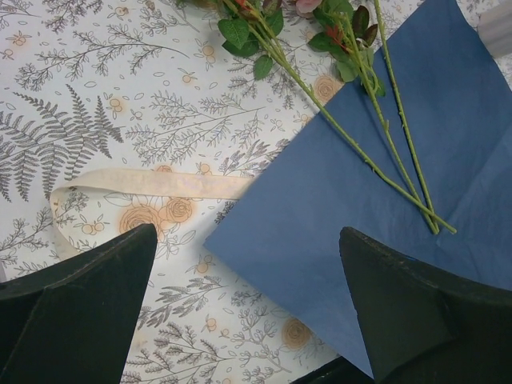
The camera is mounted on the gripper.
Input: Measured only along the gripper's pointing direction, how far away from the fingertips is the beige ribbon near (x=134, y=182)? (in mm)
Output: Roughly 126 millimetres.
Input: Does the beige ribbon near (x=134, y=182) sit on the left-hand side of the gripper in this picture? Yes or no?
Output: Yes.
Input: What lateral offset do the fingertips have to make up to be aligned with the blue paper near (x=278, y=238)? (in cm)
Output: 3 centimetres to the right, approximately.
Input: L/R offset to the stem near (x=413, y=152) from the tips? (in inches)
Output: Roughly 9 inches to the right.
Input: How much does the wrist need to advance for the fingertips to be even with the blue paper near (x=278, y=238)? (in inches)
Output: Roughly 4 inches.
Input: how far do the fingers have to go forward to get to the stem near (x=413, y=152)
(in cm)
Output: About 25 centimetres, forward only.
